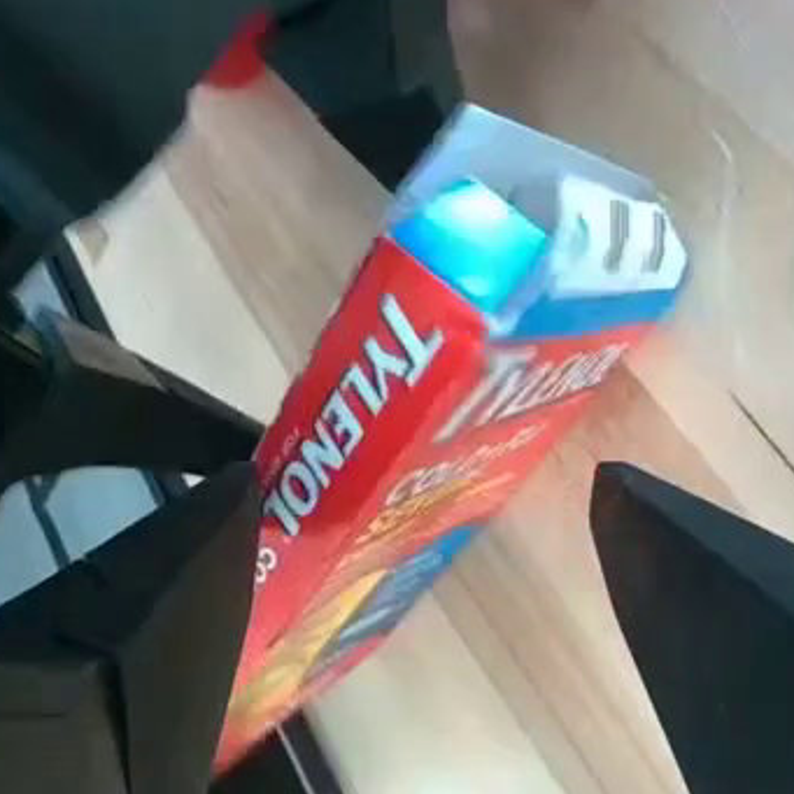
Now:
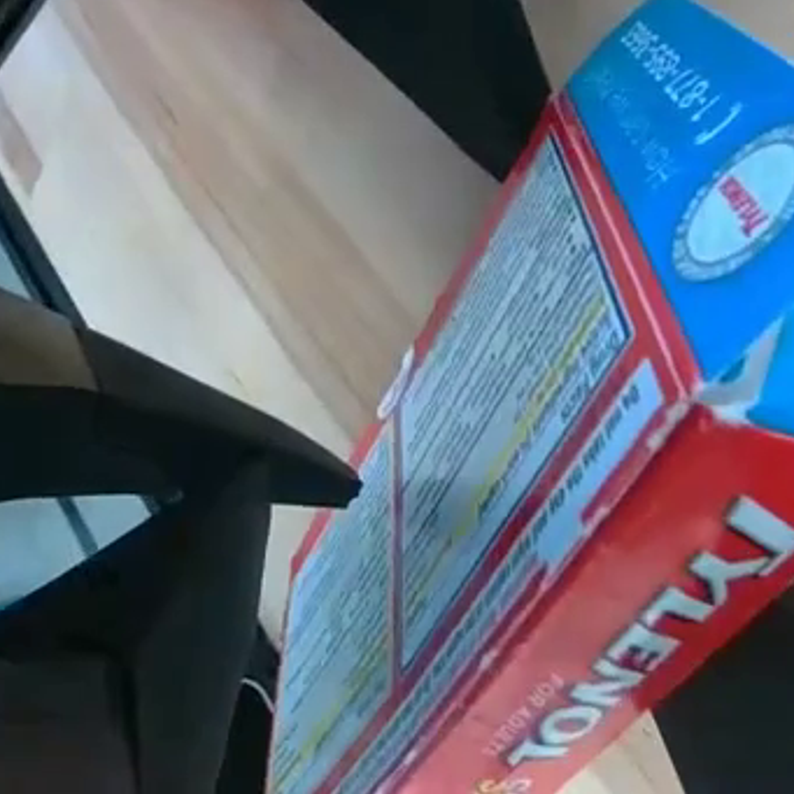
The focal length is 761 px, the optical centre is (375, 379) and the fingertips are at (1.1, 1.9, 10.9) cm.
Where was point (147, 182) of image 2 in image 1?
[199, 257]
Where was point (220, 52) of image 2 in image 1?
[268, 158]
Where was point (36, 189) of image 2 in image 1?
[101, 261]
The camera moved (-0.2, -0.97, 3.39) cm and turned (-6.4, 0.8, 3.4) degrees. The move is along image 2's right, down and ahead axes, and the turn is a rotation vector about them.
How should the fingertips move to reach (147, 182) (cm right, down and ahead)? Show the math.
In image 1: (199, 257)
Lens distortion: small
Corrected for the turn = (199, 257) rotated by (6.4, -0.8, -3.4) degrees = (174, 179)
Shift in x = 174 - 147 = 27 px
Pixels from centre = 174 - 375 = -201 px
Depth = (focal length × move right - pixels from centre × move ahead) / shift = (761 × (-0.2) - (-201) × 3.39) / 27 = (-152.2 - (-681.39)) / 27 = 529.19 / 27 = 19.6 cm
Right of the camera = (x - centre x) × depth / focal length = (147 - 375) × 19.6 / 761 = -5.9 cm
Down from the camera = (y - centre y) × depth / focal length = (182 - 379) × 19.6 / 761 = -5.1 cm
Offset = (right, down, depth) - fingertips = (-5.9, -5.1, 19.6) - (1.1, 1.9, 10.9) = (-7.0, -7.0, 8.7) cm
Would the fingertips close on that exact spot? no
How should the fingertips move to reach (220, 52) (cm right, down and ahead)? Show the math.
In image 1: (268, 158)
Lens distortion: small
Corrected for the turn = (268, 158) rotated by (6.4, -0.8, -3.4) degrees = (237, 69)
Shift in x = 237 - 220 = 17 px
Pixels from centre = 237 - 375 = -138 px
Depth = (focal length × move right - pixels from centre × move ahead) / shift = (761 × (-0.2) - (-138) × 3.39) / 17 = (-152.2 - (-467.82)) / 17 = 315.62 / 17 = 18.6 cm
Right of the camera = (x - centre x) × depth / focal length = (220 - 375) × 18.6 / 761 = -3.8 cm
Down from the camera = (y - centre y) × depth / focal length = (52 - 379) × 18.6 / 761 = -8.0 cm
Offset = (right, down, depth) - fingertips = (-3.8, -8.0, 18.6) - (1.1, 1.9, 10.9) = (-4.9, -9.9, 7.7) cm
Would the fingertips close on that exact spot? no
